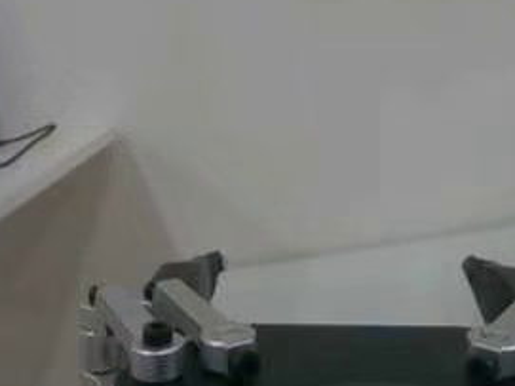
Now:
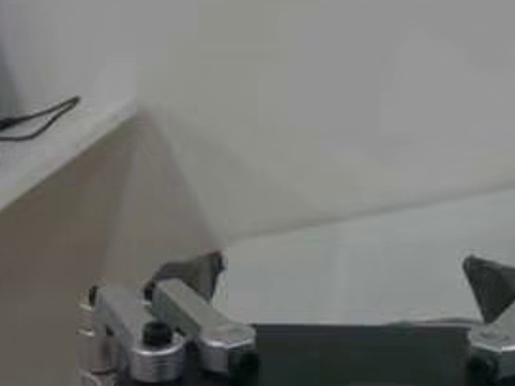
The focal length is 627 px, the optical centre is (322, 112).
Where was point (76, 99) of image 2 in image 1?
[52, 126]
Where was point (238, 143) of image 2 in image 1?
[212, 176]
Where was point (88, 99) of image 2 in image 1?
[63, 127]
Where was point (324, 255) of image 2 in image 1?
[293, 293]
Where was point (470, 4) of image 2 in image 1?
[446, 50]
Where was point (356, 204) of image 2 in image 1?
[327, 241]
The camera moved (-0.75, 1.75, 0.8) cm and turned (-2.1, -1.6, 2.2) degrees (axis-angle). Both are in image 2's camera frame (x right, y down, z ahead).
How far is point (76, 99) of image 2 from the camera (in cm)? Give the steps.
Match in image 1: (52, 126)
Lens distortion: small
With the camera's turn undone = (52, 126) rotated by (2.1, 1.6, -2.2) degrees = (73, 113)
Disparity in y = 113 - 99 = 14 px
Pixels from centre = 113 - 112 = 1 px
Depth = (focal length · move down - pixels from centre · move ahead) / disparity = (627 · 1.75 - 1 · 0.8) / 14 = (1097.25 - 0.8) / 14 = 1096.45 / 14 = 78.3 cm
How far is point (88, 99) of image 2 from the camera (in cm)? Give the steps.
Match in image 1: (63, 127)
Lens distortion: small
With the camera's turn undone = (63, 127) rotated by (2.1, 1.6, -2.2) degrees = (84, 113)
Disparity in y = 113 - 99 = 14 px
Pixels from centre = 113 - 112 = 1 px
Depth = (focal length · move down - pixels from centre · move ahead) / disparity = (627 · 1.75 - 1 · 0.8) / 14 = (1097.25 - 0.8) / 14 = 1096.45 / 14 = 78.3 cm
